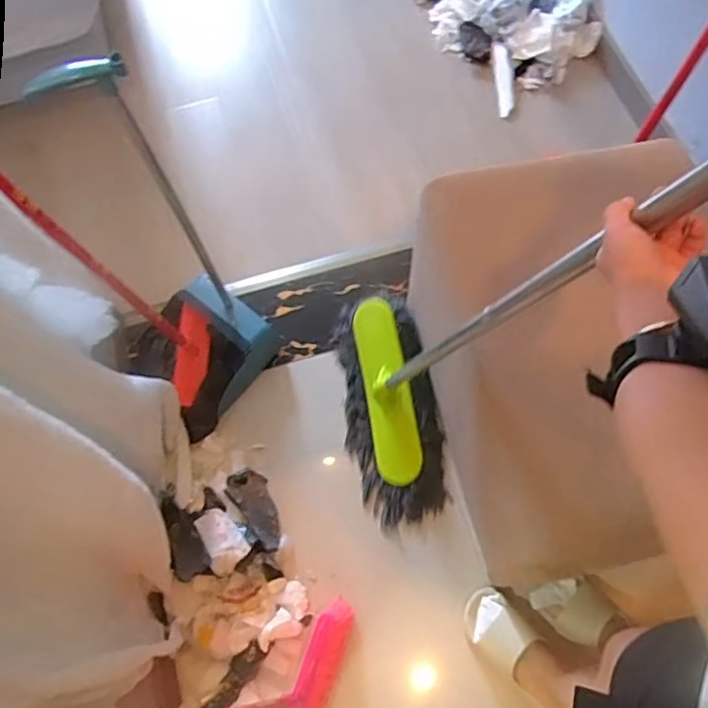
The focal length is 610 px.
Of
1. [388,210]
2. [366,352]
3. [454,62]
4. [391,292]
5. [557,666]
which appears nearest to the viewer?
[557,666]

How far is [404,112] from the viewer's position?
1586 mm

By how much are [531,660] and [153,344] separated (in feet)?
3.215

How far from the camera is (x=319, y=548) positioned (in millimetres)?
1169

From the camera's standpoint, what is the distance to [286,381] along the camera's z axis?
1.318 metres

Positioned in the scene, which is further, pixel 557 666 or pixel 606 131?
pixel 606 131

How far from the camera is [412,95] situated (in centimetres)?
161.1

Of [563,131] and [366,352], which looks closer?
[366,352]

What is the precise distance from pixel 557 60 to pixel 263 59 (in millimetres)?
787

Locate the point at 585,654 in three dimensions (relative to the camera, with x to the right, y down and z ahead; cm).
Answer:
(40.1, 51.9, 104.5)

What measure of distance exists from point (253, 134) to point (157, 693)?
4.010 ft

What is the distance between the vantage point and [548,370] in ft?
2.682

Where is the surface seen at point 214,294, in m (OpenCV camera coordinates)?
(-0.292, -0.125, 1.266)

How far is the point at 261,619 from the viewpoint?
1094 millimetres

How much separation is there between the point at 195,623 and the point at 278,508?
251mm

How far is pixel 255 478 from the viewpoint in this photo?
1199mm

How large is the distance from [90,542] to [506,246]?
723 millimetres

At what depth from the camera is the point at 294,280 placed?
1.389 m

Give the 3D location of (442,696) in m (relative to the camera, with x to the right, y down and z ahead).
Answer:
(0.161, 0.627, 1.103)

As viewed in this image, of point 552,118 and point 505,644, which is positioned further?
point 552,118

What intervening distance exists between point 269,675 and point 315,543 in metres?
0.242

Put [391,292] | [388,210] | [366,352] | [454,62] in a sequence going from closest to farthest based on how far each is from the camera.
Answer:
[366,352], [391,292], [388,210], [454,62]

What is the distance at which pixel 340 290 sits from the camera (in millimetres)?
1384
